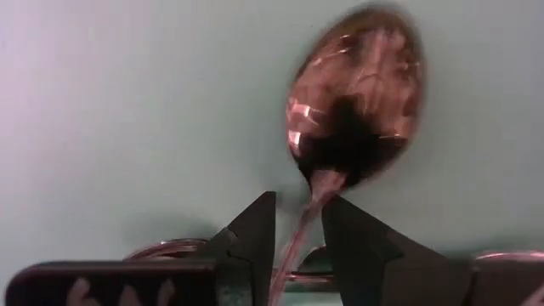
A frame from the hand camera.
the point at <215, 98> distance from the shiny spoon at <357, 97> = 1.9 inches
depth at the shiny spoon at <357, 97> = 3.4 inches
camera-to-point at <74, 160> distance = 4.3 inches
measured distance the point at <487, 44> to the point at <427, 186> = 2.0 inches
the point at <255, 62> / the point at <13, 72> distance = 3.3 inches
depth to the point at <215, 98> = 3.8 inches
